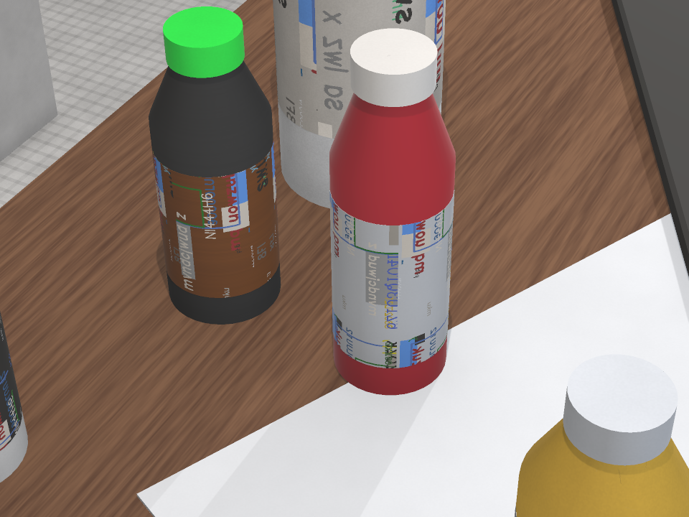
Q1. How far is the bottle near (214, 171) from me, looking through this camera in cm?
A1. 55.3cm

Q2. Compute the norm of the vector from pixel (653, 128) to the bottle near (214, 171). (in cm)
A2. 24.3cm

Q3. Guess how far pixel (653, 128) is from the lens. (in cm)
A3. 69.1cm

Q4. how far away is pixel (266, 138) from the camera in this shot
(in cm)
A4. 56.1cm

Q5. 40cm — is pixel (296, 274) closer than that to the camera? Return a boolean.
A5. false

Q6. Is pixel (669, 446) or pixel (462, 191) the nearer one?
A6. pixel (669, 446)

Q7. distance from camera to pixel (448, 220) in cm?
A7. 52.9cm

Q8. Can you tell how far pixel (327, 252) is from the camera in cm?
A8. 64.0cm

